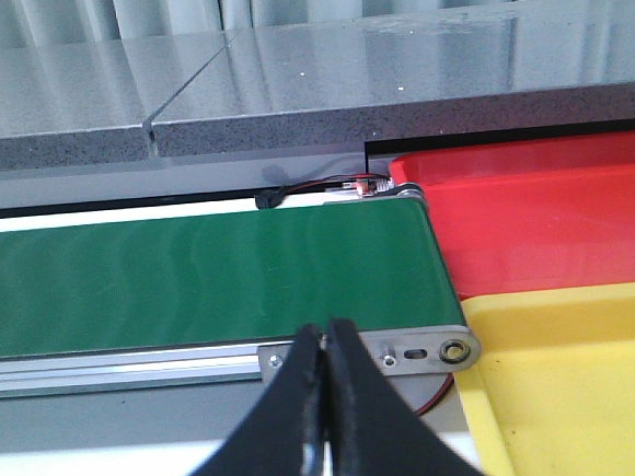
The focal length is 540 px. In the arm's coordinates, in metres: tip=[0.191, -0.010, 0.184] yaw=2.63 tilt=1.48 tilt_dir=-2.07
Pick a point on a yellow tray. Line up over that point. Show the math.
Yellow tray: pixel (568, 391)
Where the gripper would land: below the image
Gap right in the image ≈ 0.127 m
Gap up in the image ≈ 0.154 m
Image right, in the arm's axes = (cos(yaw), sin(yaw)) = (cos(2.63), sin(2.63)) = (-0.872, 0.490)
Image up, in the arm's axes = (-sin(yaw), cos(yaw)) = (-0.490, -0.872)
Move = gap right × image right + gap up × image up = 0.127 × (-0.872, 0.490) + 0.154 × (-0.490, -0.872) = (-0.186, -0.072) m
Goal = tip + move = (0.191, -0.010) + (-0.186, -0.072) = (0.005, -0.082) m
Distance to move = √((-0.186)² + (-0.072)²) = 0.199 m
Lined up before moving (within 0.02 m)? 0.199 ≥ 0.02, so no
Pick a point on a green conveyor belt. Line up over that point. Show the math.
Green conveyor belt: pixel (244, 276)
Where the gripper would land: below the image
Gap right in the image ≈ -0.062 m
Gap up in the image ≈ 0.201 m
Image right, in the arm's axes = (cos(yaw), sin(yaw)) = (cos(2.63), sin(2.63)) = (-0.872, 0.490)
Image up, in the arm's axes = (-sin(yaw), cos(yaw)) = (-0.490, -0.872)
Move = gap right × image right + gap up × image up = -0.062 × (-0.872, 0.490) + 0.201 × (-0.490, -0.872) = (-0.044, -0.206) m
Goal = tip + move = (0.191, -0.010) + (-0.044, -0.206) = (0.147, -0.216) m
Distance to move = √((-0.044)² + (-0.206)²) = 0.211 m
Lined up before moving (within 0.02 m)? 0.211 ≥ 0.02, so no
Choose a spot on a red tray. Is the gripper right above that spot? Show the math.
Red tray: pixel (563, 212)
Where the gripper would land: below the image
Gap right in the image ≈ 0.205 m
Gap up in the image ≈ 0.368 m
Image right, in the arm's axes = (cos(yaw), sin(yaw)) = (cos(2.63), sin(2.63)) = (-0.872, 0.490)
Image up, in the arm's axes = (-sin(yaw), cos(yaw)) = (-0.490, -0.872)
Move = gap right × image right + gap up × image up = 0.205 × (-0.872, 0.490) + 0.368 × (-0.490, -0.872) = (-0.359, -0.220) m
Goal = tip + move = (0.191, -0.010) + (-0.359, -0.220) = (-0.168, -0.230) m
Distance to move = √((-0.359)² + (-0.220)²) = 0.421 m
Lined up (within 0.02 m)? 0.421 ≥ 0.02, so no
